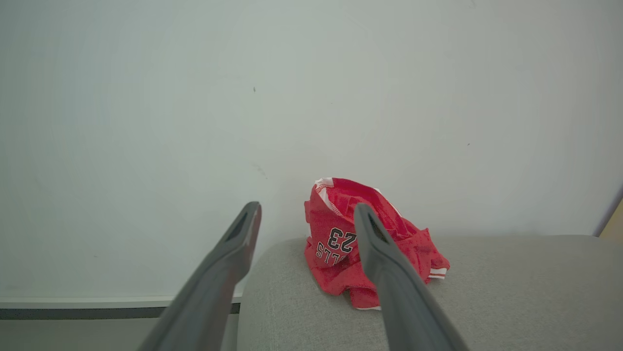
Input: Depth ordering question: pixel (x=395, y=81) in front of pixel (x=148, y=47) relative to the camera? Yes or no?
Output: no
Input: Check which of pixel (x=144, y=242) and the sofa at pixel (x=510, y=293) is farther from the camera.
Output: Pixel (x=144, y=242) is farther.
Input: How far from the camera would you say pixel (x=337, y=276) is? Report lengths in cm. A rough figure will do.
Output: It's about 32 cm away.
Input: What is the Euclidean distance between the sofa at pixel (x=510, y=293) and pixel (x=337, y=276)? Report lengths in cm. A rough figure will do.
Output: Best guess: 27 cm.
